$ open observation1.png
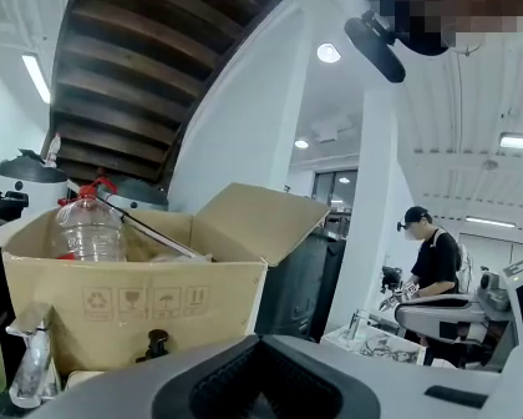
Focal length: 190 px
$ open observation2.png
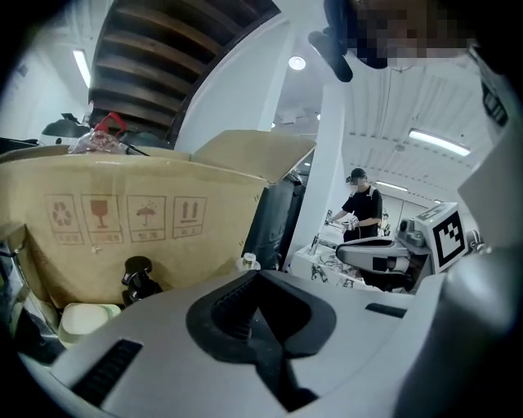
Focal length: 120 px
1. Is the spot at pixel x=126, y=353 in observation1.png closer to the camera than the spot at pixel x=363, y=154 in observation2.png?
Yes.
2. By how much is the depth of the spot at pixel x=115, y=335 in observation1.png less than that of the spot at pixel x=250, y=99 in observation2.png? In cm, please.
33 cm.
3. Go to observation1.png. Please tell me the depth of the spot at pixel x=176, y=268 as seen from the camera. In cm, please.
31 cm.
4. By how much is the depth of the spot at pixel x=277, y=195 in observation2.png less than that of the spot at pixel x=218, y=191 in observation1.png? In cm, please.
21 cm.
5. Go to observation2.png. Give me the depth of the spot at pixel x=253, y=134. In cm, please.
51 cm.
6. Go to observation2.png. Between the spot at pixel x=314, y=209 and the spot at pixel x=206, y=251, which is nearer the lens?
The spot at pixel x=206, y=251.
